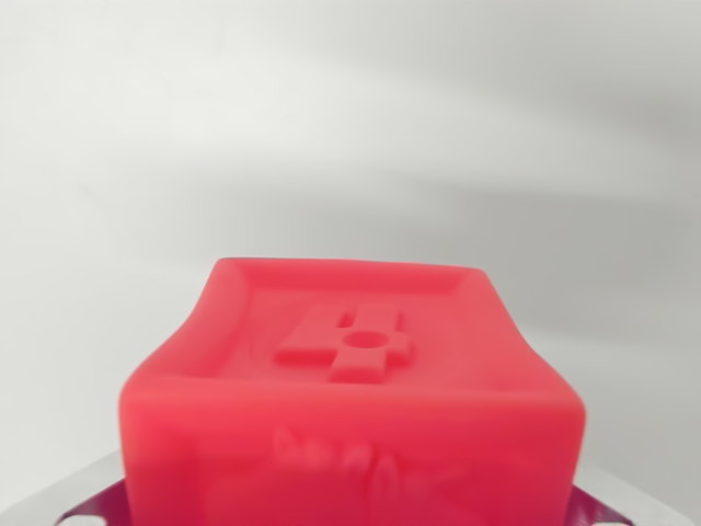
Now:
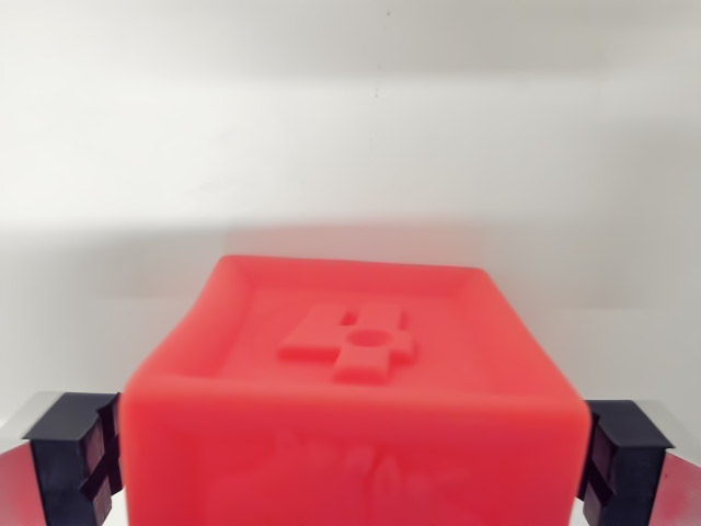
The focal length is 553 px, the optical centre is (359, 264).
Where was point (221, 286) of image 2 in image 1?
moved
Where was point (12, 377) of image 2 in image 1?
out of view
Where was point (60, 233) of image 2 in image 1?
out of view
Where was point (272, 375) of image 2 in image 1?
moved
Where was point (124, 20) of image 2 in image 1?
out of view
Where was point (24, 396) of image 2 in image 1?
out of view
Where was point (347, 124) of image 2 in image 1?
[87, 29]
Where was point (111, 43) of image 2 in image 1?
out of view
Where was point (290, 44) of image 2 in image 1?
out of view
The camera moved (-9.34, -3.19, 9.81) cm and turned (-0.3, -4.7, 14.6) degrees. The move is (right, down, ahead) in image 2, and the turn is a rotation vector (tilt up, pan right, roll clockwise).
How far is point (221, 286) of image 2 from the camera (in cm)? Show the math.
Match in image 1: it moved, so can't triangulate
Depth by eye ≈ 9.7 cm
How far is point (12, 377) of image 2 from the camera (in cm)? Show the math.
Match in image 1: out of view, so can't triangulate
Depth by eye ≈ 11.8 cm
